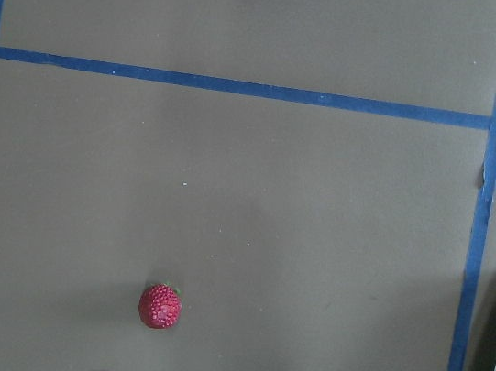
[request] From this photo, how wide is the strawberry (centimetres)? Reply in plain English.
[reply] 3.1 cm or so.
